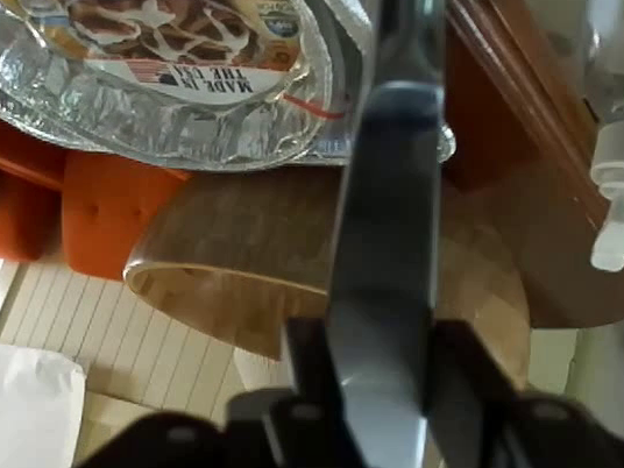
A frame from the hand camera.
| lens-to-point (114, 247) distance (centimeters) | 225.7 |
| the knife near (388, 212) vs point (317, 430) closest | point (317, 430) |
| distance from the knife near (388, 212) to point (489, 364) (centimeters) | 3.8 |
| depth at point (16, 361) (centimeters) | 243.9 |
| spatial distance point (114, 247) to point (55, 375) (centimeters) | 41.2 |
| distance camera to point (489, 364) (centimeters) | 14.8 |
